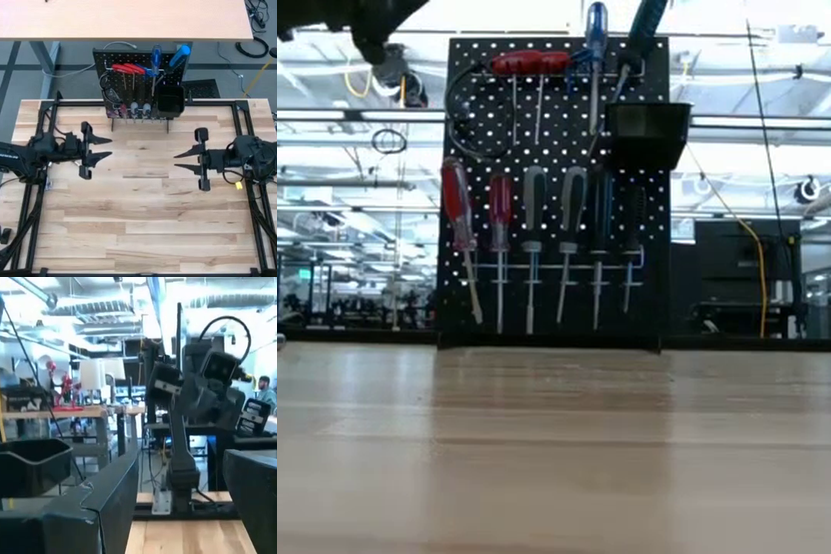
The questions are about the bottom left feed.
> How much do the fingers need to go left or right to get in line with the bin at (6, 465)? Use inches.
7.2 inches left
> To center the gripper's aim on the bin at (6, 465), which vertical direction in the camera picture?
down
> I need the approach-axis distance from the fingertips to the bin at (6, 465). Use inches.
5.5 inches
